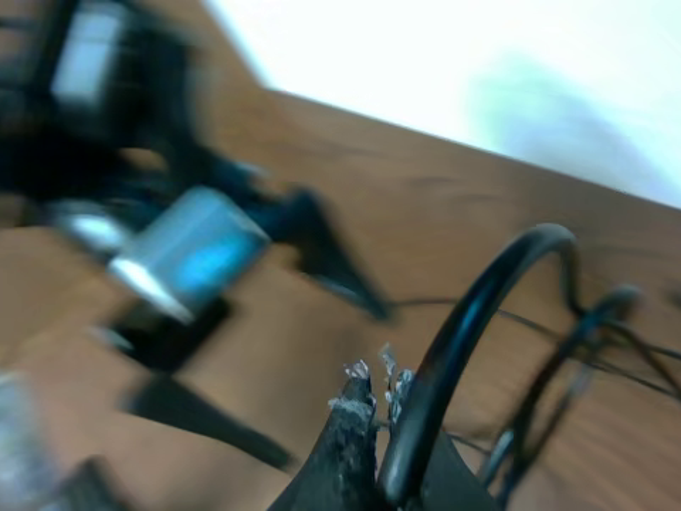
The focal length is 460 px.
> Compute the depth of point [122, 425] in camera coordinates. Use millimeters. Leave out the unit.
755
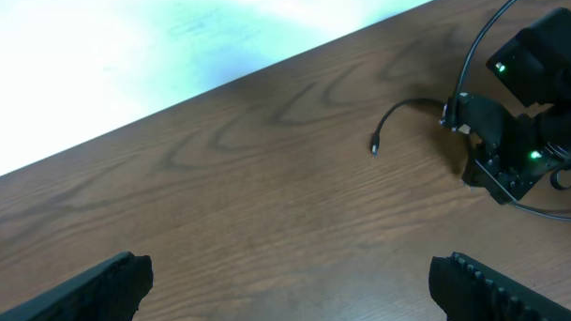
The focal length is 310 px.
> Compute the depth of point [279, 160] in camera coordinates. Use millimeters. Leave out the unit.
498
